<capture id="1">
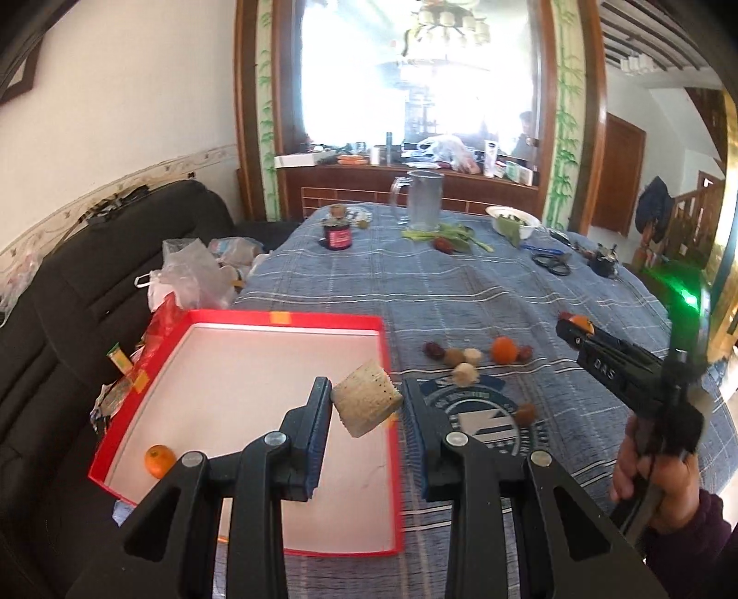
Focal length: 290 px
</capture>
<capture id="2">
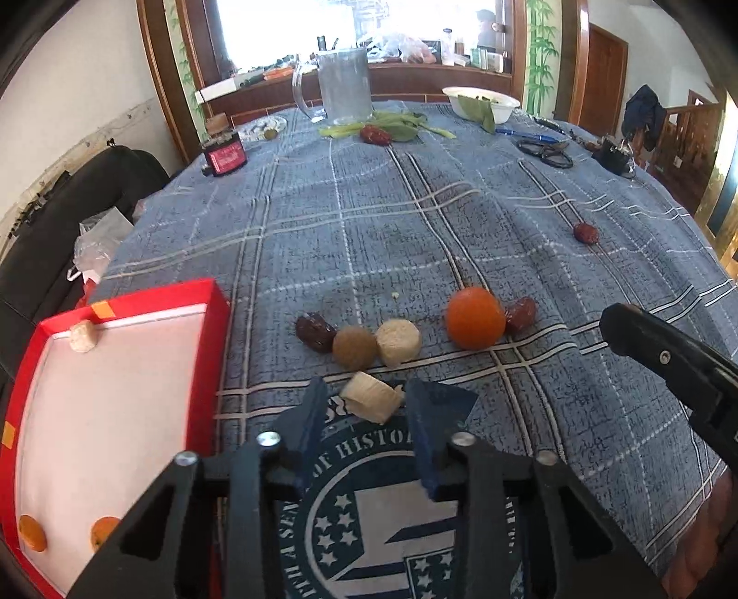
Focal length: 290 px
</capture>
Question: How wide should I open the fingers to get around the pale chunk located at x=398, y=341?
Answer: Just about 2.3cm.

